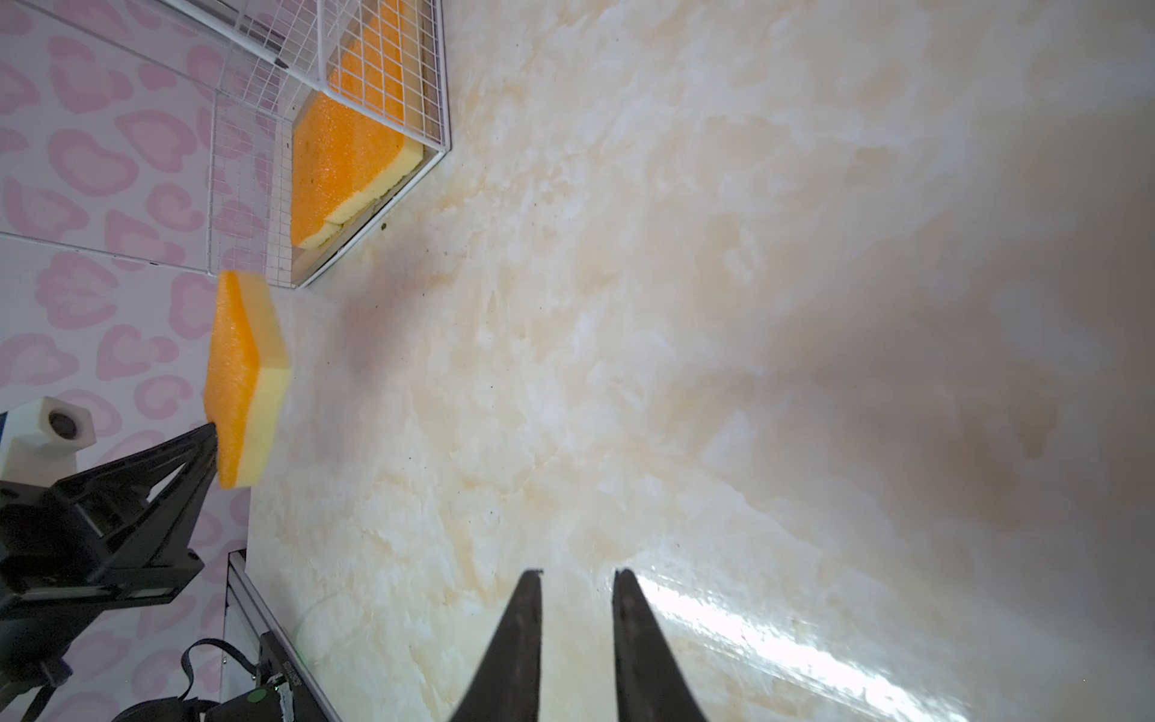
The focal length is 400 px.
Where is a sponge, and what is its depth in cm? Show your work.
Pixel: (250, 372)
Opposite edges: (235, 486), (259, 276)
Apparent span = sqrt((259 - 235)^2 + (486 - 276)^2) = 211 px
Physical span ≈ 12.4 cm
Distance = focal length * physical span / apparent span = 400 * 12.4 / 211 = 23.5 cm
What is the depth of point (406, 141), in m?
0.267
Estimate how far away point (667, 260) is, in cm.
17.2
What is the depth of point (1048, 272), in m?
0.103
